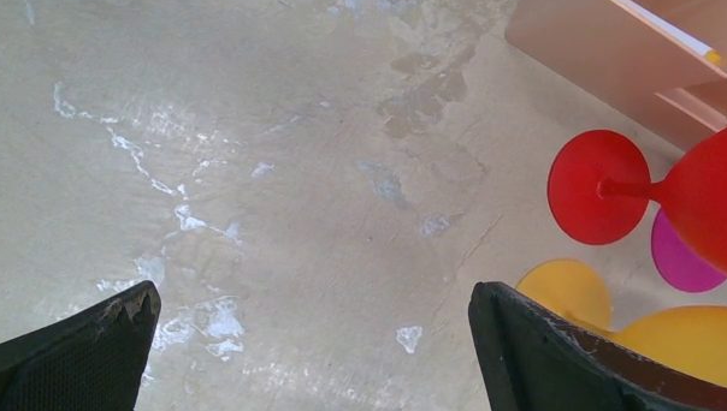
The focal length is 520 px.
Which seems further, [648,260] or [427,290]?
[648,260]

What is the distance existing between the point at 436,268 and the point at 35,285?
0.729 ft

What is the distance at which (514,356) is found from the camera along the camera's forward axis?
127 mm

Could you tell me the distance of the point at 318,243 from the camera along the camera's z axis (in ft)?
0.979

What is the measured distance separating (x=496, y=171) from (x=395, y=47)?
0.318ft

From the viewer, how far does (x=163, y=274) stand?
280 millimetres

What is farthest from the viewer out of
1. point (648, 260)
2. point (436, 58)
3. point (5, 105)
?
point (648, 260)

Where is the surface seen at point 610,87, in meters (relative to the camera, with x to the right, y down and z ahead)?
(0.148, -0.071, 0.311)

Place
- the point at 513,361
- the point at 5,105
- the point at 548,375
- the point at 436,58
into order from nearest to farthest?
the point at 548,375, the point at 513,361, the point at 5,105, the point at 436,58

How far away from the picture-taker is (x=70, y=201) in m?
0.267

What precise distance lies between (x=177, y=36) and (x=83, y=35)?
0.047 meters

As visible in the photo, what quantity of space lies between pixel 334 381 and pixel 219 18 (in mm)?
216

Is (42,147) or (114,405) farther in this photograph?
(42,147)

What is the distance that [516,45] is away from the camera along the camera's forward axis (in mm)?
315

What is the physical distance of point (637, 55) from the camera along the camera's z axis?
0.871ft

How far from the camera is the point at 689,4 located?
0.981 feet

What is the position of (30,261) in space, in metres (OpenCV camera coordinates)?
(-0.174, 0.029, 0.265)

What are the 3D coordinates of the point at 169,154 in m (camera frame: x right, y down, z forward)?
(-0.105, -0.028, 0.277)

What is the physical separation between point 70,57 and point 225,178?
0.329ft

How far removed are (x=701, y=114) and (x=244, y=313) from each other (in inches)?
12.10

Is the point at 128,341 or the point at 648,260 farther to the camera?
the point at 648,260

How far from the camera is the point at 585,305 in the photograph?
33.9 centimetres

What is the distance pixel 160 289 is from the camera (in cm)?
28.0
